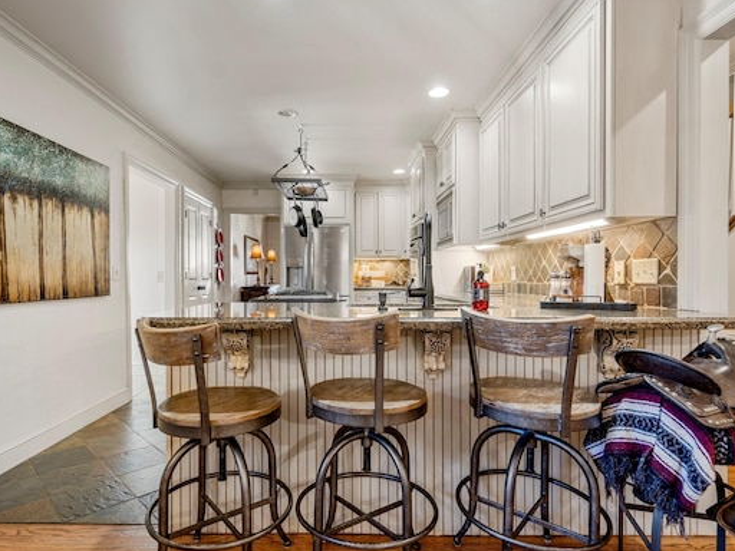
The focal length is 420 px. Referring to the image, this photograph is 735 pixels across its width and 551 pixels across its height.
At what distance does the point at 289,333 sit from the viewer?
5.63ft

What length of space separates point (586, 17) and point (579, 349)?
5.53ft

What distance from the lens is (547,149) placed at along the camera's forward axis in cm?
239

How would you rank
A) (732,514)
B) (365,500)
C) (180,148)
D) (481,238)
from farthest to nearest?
1. (180,148)
2. (481,238)
3. (365,500)
4. (732,514)

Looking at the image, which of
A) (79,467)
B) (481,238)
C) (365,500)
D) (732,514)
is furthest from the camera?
(481,238)

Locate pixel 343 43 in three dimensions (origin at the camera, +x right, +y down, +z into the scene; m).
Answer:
(-0.15, -1.37, 2.47)

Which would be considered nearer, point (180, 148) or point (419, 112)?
point (419, 112)

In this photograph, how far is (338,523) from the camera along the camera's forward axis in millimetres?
1781

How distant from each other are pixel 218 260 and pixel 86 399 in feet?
10.0

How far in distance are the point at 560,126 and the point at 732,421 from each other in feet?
5.26

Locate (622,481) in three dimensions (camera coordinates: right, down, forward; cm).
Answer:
(78, 64, 135)

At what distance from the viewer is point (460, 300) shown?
11.2ft

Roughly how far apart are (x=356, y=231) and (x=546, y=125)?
3622 mm

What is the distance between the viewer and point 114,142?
3269mm

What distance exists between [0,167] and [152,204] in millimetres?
2668

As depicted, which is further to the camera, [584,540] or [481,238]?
[481,238]

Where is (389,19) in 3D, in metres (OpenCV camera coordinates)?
(0.11, -1.37, 2.25)

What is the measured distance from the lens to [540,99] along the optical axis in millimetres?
2471

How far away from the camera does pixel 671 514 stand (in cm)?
123

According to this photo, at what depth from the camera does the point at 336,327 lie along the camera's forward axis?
4.15ft

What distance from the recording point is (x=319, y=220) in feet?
14.9

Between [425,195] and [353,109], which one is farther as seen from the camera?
[425,195]

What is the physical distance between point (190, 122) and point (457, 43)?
7.95 ft
